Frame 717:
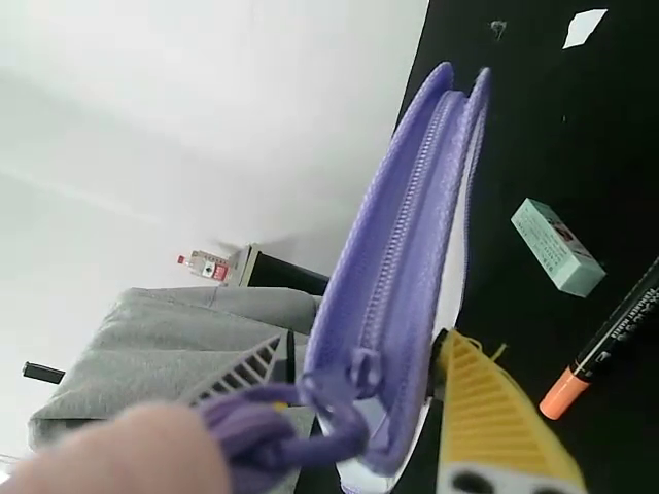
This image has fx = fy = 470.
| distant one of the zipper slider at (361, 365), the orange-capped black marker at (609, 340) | orange-capped black marker |
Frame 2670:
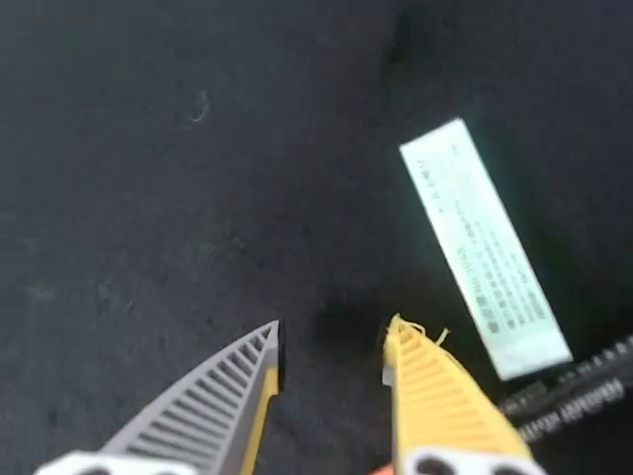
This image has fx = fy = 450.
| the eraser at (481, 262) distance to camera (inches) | 5 |
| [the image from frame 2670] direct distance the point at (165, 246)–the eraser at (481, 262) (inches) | 4 |
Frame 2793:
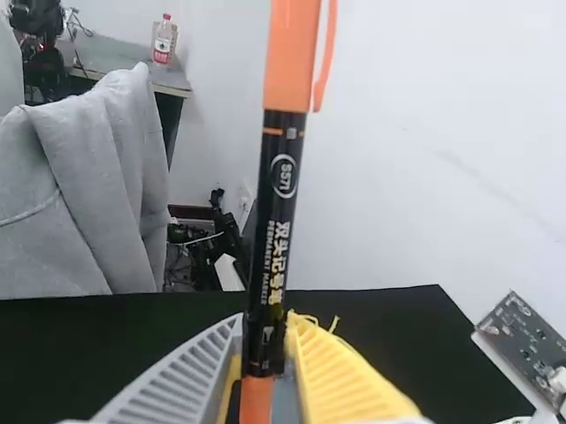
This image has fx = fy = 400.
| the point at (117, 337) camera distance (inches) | 19 |
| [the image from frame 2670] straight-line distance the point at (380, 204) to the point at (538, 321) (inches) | 2 |
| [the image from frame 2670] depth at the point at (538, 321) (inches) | 5 |
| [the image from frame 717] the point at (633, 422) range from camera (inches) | 7 |
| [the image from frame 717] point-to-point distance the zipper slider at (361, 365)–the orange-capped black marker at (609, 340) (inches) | 5 |
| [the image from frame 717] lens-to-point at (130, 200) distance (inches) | 45 |
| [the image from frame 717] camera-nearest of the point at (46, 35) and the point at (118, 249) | point at (46, 35) |
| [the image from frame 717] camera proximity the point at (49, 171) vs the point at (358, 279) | point at (358, 279) |
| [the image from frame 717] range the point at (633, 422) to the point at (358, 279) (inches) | 5 |
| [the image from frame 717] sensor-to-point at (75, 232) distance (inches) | 47 |
